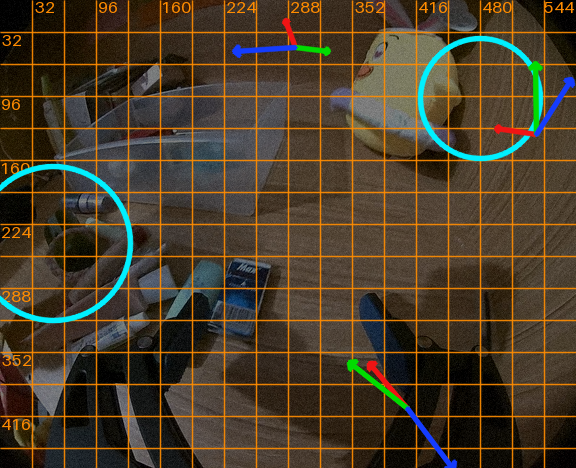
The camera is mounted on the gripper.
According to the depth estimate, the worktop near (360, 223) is 0.180 metres from the camera.
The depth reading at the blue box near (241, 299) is 0.131 metres.
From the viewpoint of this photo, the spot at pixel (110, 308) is 0.105 metres away.
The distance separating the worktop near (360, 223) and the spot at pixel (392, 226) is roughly 0.030 metres.
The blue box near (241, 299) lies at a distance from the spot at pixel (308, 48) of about 0.362 metres.
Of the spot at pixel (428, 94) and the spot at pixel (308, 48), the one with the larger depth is the spot at pixel (308, 48).
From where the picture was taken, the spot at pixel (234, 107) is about 0.248 metres away.
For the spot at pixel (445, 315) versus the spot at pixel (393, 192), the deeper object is the spot at pixel (393, 192).
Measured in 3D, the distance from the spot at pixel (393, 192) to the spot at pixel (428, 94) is 0.113 metres.
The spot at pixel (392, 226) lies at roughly 0.179 metres from the camera.
